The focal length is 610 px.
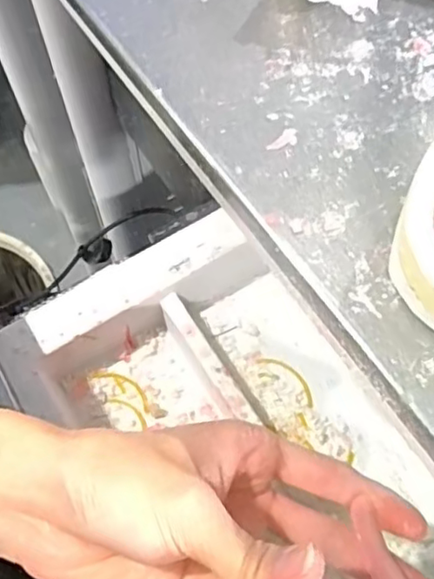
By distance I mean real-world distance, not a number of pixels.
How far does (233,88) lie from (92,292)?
6.28 inches

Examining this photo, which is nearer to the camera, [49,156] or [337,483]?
[337,483]

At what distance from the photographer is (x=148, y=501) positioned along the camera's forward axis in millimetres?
205

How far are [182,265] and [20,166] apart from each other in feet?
3.339

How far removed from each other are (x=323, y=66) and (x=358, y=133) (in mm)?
36

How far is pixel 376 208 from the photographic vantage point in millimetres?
213

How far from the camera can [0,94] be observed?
1360 millimetres

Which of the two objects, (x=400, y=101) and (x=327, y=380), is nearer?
(x=400, y=101)

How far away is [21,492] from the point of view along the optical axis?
22.2 cm

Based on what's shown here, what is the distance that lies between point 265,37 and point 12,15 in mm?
418

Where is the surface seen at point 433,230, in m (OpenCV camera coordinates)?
(0.062, -0.017, 0.179)

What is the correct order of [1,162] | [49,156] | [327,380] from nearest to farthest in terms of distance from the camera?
[327,380] → [49,156] → [1,162]

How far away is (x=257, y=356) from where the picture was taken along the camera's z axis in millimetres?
371

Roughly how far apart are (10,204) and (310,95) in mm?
1144

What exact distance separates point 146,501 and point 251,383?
16.6 centimetres

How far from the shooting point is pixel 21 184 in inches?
49.93

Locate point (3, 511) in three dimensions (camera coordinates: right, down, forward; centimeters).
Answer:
(-7.8, 8.2, 22.4)

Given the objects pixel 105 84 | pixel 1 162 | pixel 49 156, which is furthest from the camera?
pixel 1 162

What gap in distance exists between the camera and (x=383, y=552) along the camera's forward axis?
244 millimetres

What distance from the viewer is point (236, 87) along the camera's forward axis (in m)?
0.242

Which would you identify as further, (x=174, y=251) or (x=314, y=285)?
(x=174, y=251)

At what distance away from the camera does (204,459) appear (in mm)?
238

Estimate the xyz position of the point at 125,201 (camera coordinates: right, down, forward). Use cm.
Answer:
(-9.6, -9.2, 63.4)
